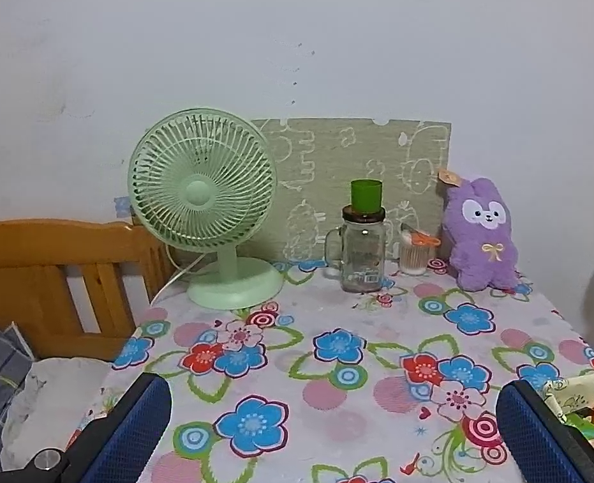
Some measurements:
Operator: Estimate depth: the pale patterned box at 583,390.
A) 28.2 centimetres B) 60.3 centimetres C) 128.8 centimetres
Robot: A)
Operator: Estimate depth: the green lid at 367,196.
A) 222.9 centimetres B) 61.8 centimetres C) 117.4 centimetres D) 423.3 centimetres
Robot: B)
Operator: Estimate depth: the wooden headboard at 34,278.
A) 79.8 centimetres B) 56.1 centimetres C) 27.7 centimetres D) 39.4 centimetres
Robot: A)
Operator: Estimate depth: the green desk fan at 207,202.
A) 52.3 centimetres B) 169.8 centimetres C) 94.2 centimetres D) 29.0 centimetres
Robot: A)
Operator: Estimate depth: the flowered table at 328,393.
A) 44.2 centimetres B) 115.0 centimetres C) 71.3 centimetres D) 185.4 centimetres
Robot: A)
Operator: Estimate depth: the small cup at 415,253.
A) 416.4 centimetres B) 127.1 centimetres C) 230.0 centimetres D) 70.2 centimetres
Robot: D)
